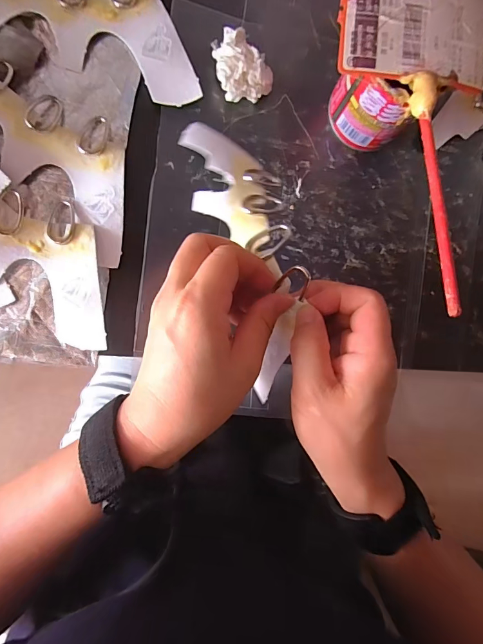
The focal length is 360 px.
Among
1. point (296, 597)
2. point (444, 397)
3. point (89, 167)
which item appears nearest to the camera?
point (296, 597)

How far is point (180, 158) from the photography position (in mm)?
284

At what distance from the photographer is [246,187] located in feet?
0.853

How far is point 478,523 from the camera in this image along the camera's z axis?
1164mm

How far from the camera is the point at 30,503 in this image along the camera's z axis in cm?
18.9

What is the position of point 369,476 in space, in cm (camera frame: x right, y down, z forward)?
(7.1, 8.6, 19.8)

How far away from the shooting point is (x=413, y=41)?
0.755 feet

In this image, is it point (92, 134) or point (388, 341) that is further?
point (92, 134)

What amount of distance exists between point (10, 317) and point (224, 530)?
0.226m

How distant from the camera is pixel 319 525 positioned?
25.7cm

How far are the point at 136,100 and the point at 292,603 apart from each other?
386 mm

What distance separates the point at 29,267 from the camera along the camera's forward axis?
10.70 inches

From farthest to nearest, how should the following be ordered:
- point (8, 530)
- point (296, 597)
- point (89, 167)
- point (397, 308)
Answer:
point (397, 308) > point (89, 167) > point (296, 597) > point (8, 530)

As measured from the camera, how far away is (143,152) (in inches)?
10.87

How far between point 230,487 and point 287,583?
74mm

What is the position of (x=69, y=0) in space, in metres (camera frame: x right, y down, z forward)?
(-0.127, -0.238, 0.271)

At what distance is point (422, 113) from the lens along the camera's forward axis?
0.731 ft

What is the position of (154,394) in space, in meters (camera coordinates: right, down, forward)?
(-0.043, 0.036, 0.177)

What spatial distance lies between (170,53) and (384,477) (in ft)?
1.078

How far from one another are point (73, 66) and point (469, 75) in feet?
0.925

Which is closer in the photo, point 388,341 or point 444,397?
point 388,341

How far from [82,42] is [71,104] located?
44 mm
